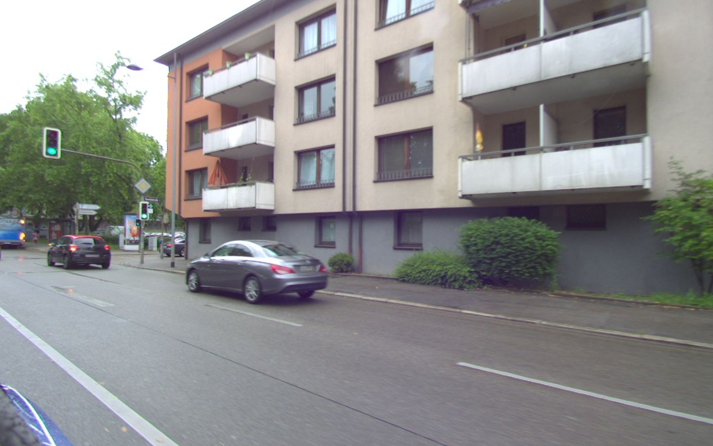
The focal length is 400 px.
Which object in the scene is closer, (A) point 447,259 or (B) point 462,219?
(A) point 447,259

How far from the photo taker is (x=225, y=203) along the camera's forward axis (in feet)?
60.3

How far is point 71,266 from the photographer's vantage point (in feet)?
53.9

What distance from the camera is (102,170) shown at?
3564 centimetres

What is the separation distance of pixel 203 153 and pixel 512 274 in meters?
15.7

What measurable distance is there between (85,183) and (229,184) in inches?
934

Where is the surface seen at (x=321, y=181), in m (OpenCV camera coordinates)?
(-1.47, -1.70, 16.52)

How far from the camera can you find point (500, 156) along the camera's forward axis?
1263 cm

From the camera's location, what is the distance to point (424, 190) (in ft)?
43.0

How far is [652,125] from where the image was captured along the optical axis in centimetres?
947

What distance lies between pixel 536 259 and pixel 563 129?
4172 millimetres

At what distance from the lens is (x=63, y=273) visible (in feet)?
51.7

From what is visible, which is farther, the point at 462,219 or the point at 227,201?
the point at 227,201

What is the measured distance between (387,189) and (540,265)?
5.85 m

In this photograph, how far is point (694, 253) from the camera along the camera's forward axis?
9.00m

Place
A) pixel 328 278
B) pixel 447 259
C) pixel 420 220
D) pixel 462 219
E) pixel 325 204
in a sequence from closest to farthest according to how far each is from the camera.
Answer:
1. pixel 328 278
2. pixel 447 259
3. pixel 462 219
4. pixel 420 220
5. pixel 325 204

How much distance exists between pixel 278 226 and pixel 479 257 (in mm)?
10076

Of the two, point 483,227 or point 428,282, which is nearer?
point 483,227

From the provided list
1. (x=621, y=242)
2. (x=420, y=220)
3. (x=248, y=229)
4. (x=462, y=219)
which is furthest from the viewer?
(x=248, y=229)

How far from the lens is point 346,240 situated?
15.6 meters

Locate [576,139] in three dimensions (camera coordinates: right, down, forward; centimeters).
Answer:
(627, -232, 1135)

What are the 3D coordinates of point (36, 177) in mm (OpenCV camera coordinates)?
(-30683, -4299, 37513)

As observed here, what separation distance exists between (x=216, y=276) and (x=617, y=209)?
10.3 meters
